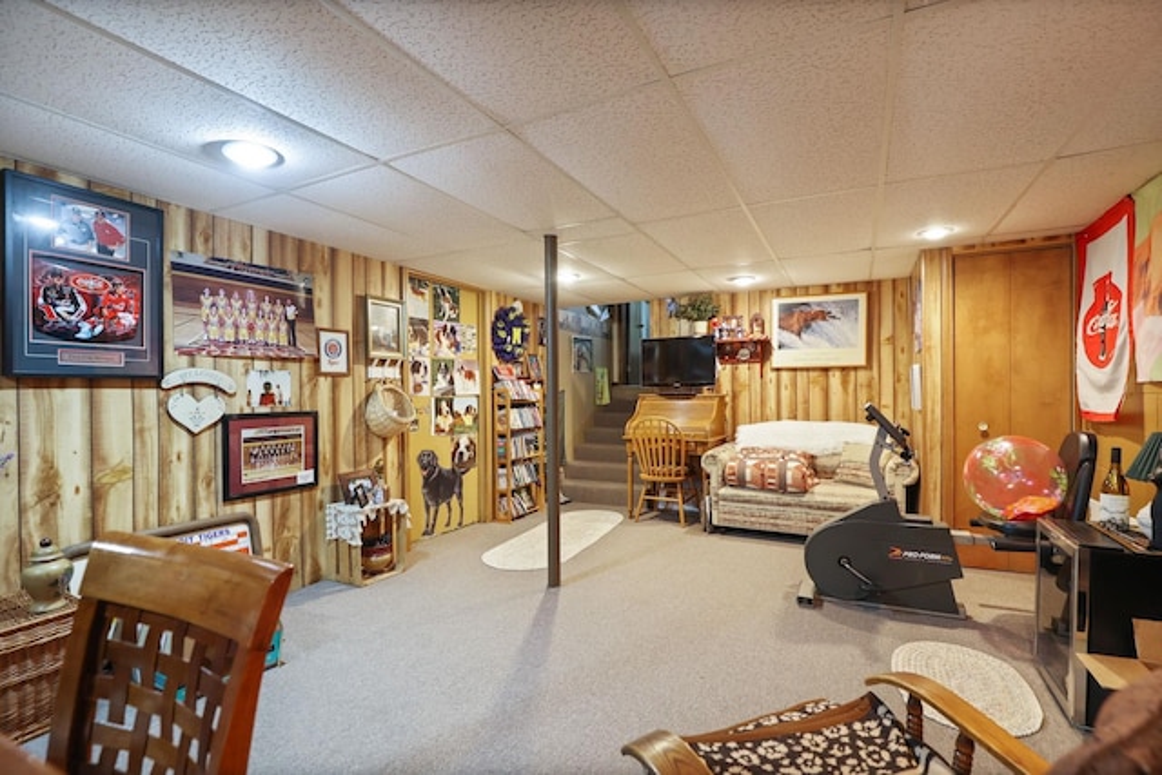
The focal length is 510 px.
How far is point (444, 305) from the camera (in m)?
4.535
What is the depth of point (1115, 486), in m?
2.185
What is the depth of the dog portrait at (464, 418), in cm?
475.0
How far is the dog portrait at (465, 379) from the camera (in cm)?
475.0
